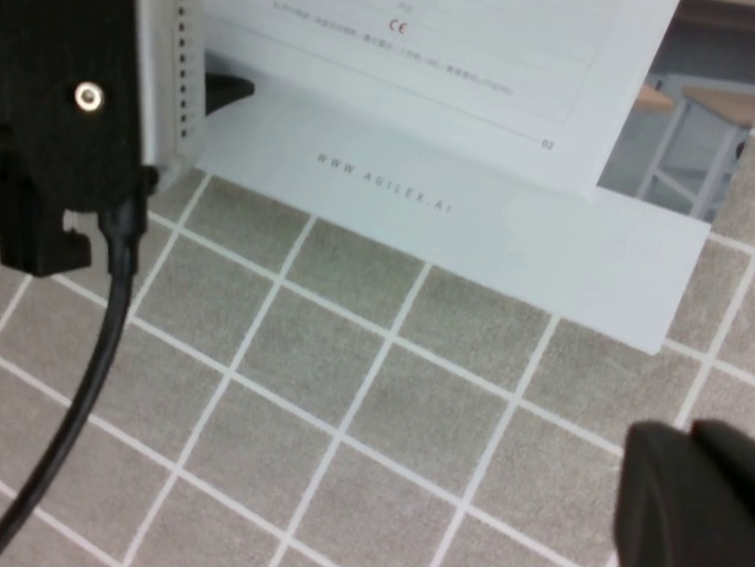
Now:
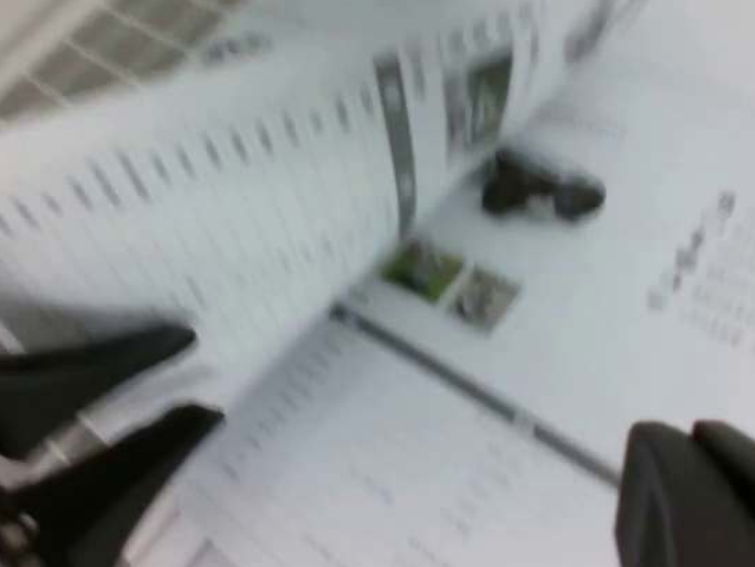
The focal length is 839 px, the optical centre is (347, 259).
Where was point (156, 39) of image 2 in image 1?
out of view
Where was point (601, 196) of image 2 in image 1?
out of view
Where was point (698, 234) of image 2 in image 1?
out of view
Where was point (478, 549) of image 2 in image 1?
out of view
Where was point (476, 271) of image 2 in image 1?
out of view
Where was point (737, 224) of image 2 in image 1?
out of view
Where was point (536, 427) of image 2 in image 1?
out of view
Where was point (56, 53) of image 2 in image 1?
out of view
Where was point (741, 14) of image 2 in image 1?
out of view
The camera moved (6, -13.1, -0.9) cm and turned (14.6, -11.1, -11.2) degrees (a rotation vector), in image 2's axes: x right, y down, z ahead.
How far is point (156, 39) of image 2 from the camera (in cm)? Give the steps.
Match in image 1: out of view, so can't triangulate
Depth ≈ 60.8 cm
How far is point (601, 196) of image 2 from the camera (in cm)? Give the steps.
Match in image 1: out of view, so can't triangulate
Depth ≈ 38.9 cm
